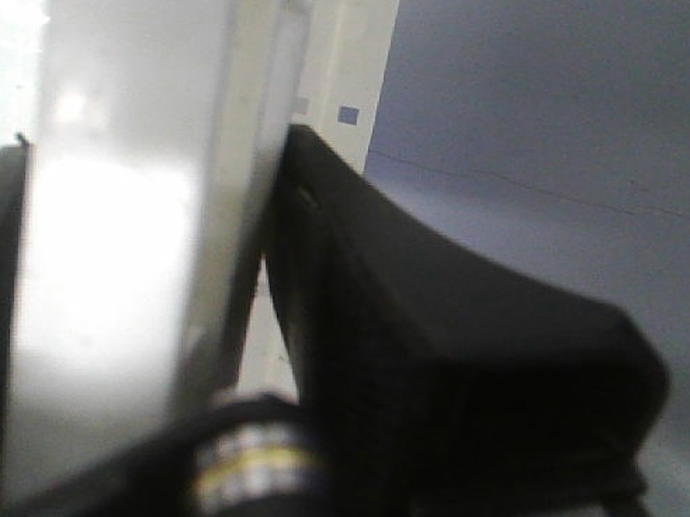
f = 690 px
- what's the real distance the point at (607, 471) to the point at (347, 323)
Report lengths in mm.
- 30 mm
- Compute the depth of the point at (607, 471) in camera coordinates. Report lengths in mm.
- 66 mm
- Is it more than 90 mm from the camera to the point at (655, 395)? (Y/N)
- N
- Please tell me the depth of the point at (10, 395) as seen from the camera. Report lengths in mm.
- 82 mm
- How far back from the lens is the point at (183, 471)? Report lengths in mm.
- 62 mm
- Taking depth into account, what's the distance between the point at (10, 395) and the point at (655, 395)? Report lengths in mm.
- 69 mm
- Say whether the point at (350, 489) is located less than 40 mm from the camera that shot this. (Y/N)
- N
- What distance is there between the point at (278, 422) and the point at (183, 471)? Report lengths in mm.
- 9 mm
